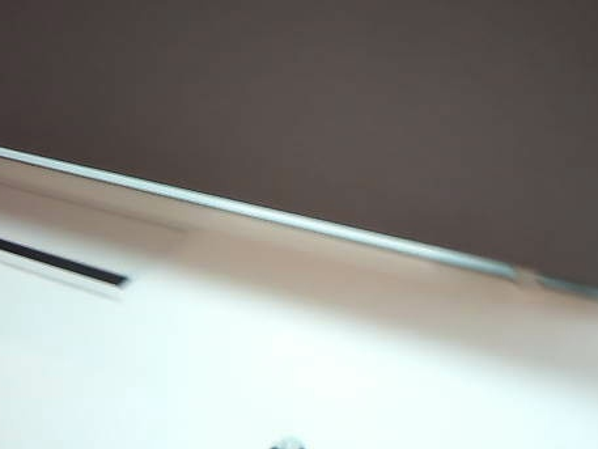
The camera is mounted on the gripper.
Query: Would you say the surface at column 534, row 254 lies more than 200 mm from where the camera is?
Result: yes
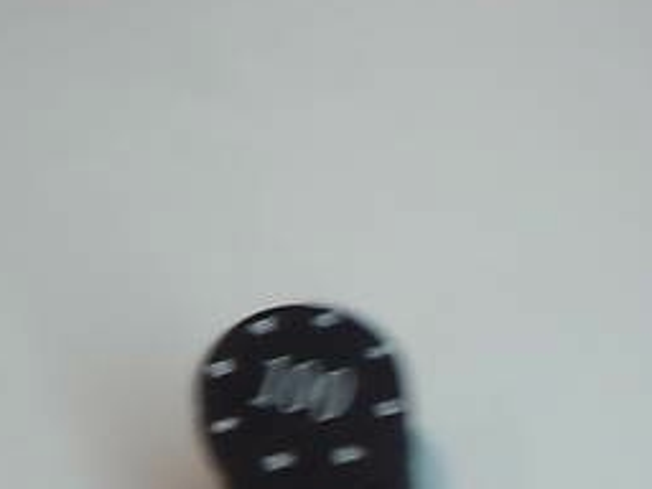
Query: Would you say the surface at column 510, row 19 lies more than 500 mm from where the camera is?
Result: no
